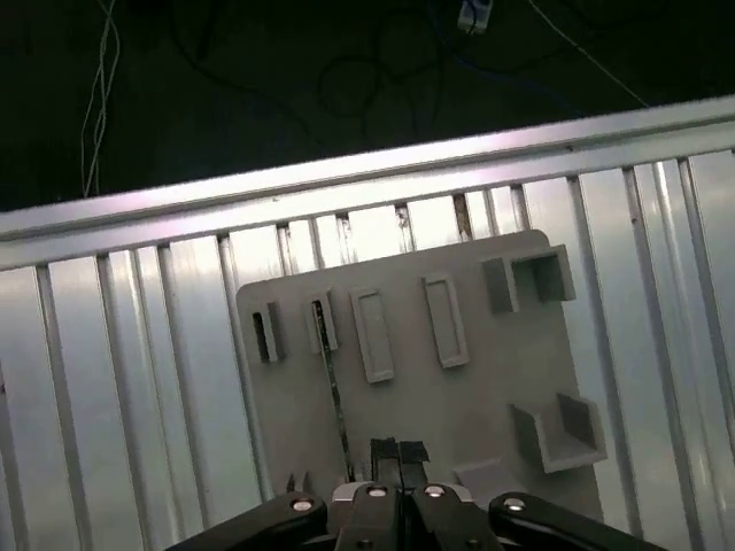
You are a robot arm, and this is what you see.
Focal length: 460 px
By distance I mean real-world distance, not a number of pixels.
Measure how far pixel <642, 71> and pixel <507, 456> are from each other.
1.258 metres
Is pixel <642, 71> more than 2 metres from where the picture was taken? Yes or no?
no
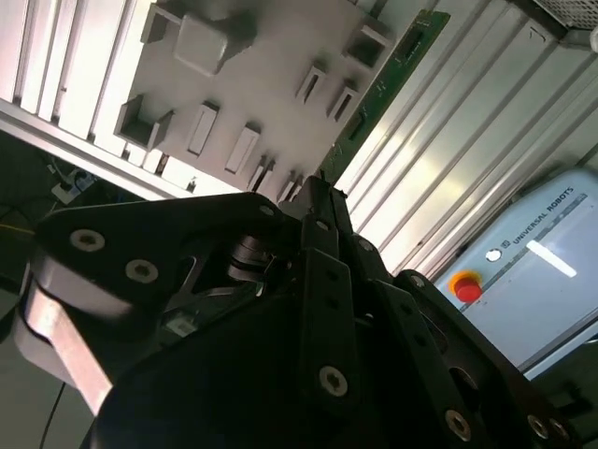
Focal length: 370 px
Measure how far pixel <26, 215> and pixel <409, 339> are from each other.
1.733 metres
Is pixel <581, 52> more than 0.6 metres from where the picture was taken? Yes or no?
no
